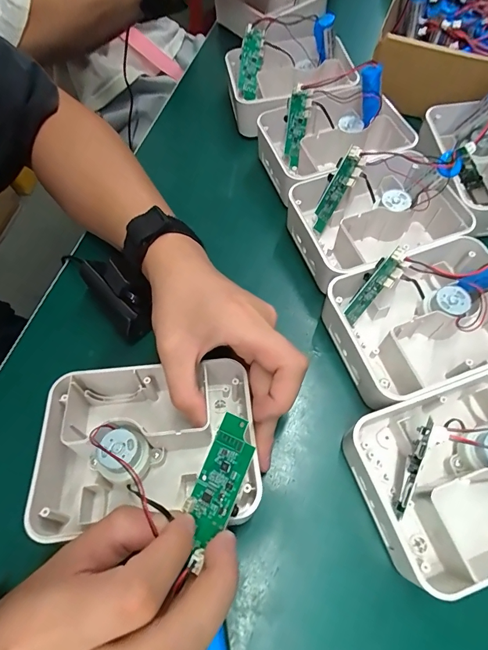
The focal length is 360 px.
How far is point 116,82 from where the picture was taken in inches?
23.19

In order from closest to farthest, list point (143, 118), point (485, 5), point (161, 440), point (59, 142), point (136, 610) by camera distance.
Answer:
point (136, 610)
point (161, 440)
point (59, 142)
point (485, 5)
point (143, 118)

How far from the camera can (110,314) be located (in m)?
0.302

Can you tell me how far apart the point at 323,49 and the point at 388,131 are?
0.124m

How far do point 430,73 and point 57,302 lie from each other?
42.5 centimetres

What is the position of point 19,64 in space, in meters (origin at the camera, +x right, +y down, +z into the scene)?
(-0.185, -0.215, 0.299)

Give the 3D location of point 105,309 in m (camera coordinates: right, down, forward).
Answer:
(-0.116, -0.013, 0.304)

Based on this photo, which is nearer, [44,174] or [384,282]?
[384,282]

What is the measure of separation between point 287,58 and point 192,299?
1.114 feet

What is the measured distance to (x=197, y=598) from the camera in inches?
5.48

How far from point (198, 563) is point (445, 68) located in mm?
454

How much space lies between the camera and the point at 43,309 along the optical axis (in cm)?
32.4

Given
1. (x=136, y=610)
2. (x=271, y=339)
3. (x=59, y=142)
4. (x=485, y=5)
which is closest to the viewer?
(x=136, y=610)

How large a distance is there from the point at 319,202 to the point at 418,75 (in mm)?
206

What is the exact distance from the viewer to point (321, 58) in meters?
0.388

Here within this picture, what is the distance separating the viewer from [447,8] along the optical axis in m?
0.369

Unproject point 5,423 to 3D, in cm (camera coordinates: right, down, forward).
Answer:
(-20.1, 8.3, 30.6)

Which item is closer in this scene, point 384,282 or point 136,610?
point 136,610

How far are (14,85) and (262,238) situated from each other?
0.787 feet

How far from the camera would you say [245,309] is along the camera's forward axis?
0.219 metres

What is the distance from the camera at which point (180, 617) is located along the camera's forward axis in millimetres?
134

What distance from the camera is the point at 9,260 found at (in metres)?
1.466

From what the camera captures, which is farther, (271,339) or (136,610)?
(271,339)
